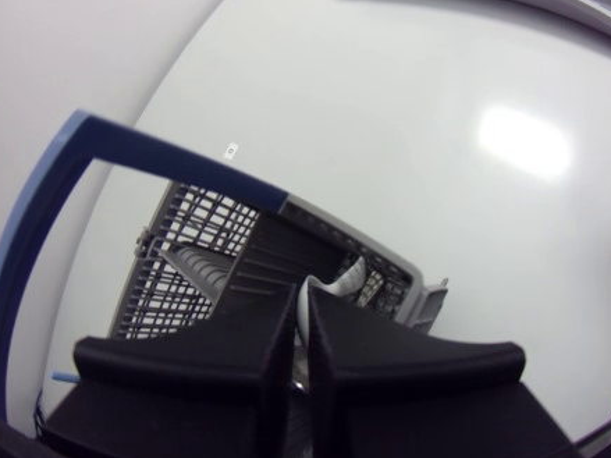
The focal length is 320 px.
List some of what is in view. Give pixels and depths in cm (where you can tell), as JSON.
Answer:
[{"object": "blue handle", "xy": [22, 265]}, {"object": "basket", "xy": [170, 244], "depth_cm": 18.8}]

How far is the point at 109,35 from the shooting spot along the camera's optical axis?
36.0 centimetres

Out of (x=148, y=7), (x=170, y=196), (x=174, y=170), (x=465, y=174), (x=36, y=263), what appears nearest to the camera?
(x=174, y=170)

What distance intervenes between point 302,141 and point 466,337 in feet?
0.711

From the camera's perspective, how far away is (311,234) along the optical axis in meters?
0.164

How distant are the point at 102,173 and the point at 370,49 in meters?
0.475

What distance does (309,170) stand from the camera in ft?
0.901

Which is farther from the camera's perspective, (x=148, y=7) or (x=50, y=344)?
(x=50, y=344)

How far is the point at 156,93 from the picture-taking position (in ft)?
1.496

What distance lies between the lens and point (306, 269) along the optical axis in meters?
0.183

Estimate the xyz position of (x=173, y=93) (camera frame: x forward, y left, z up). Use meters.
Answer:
(0.425, 0.205, 0.207)

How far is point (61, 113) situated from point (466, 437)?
56.3 cm

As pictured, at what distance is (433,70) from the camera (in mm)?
240

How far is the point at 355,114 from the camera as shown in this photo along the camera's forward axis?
26.6 cm

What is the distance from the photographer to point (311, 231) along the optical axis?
0.160 m

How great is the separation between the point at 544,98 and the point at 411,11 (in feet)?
0.555

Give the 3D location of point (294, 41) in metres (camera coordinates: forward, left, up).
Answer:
(0.329, 0.013, 0.224)

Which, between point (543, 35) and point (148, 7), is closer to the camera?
point (543, 35)
